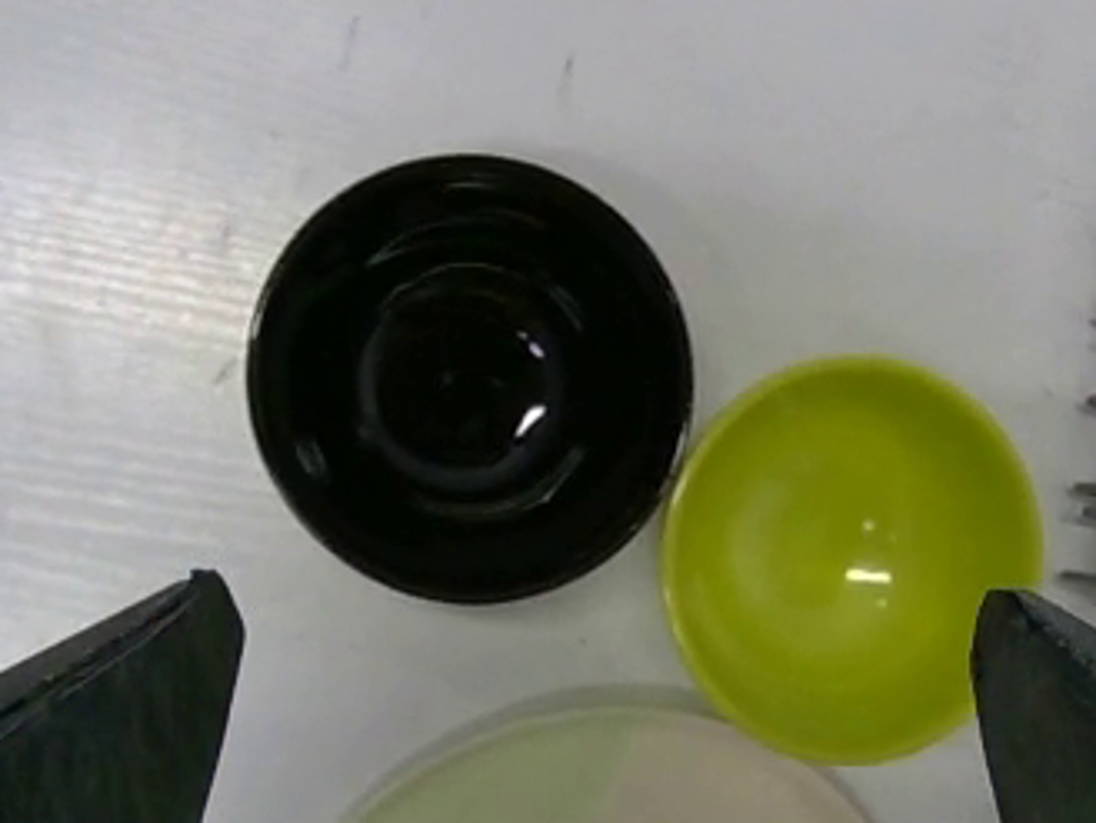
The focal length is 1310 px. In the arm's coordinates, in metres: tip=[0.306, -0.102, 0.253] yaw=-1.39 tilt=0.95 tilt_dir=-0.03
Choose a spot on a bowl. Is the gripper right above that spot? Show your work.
Bowl: pixel (851, 504)
Going straight down, the gripper lands at: (419, 553)
Offset right in the picture ≈ 0.132 m
Offset up in the picture ≈ 0.014 m
Picture right, in the arm's axes = (cos(yaw), sin(yaw)) = (cos(-1.39), sin(-1.39)) = (0.180, -0.984)
Picture up, in the arm's axes = (-sin(yaw), cos(yaw)) = (0.984, 0.180)
Move = offset right · picture right + offset up · picture up = 0.132 · (0.180, -0.984) + 0.014 · (0.984, 0.180) = (0.038, -0.127) m
Goal = tip + move = (0.306, -0.102) + (0.038, -0.127) = (0.344, -0.229) m
Length of the move = √(0.038² + (-0.127)²) = 0.133 m
Lined up (within 0.02 m)? 0.133 ≥ 0.02, so no
